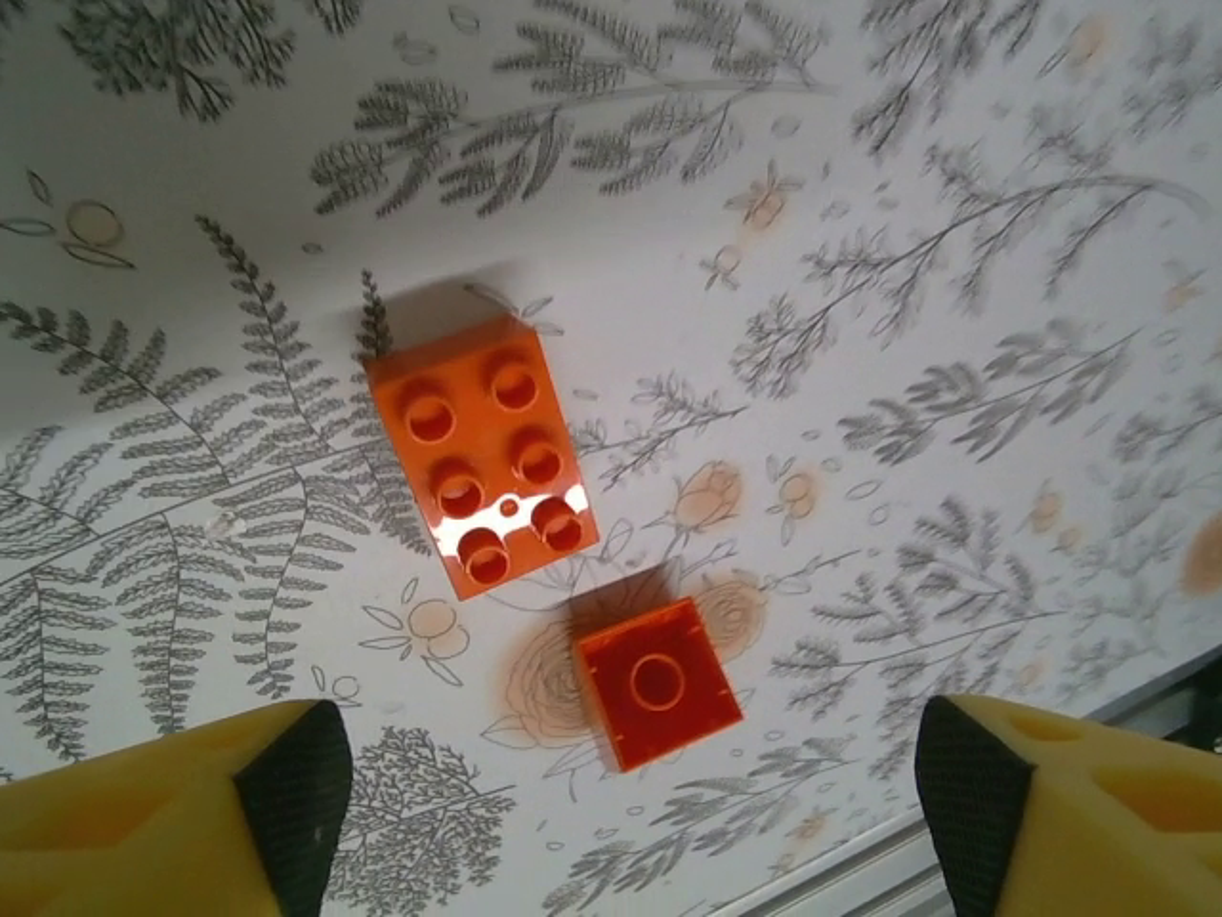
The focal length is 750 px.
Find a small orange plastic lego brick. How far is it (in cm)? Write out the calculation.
Pixel: (468, 409)
Edge pixels: (410, 483), (562, 420)
Size in pixels = √((562 - 410)² + (483 - 420)²) = 165 px
Physical size ≈ 3.1 cm
Distance from the camera = focal length · physical size / size in pixels = 750 · 3.1 / 165 = 14.1 cm
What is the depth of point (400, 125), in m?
0.134
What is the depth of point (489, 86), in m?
0.137
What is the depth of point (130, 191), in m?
0.123
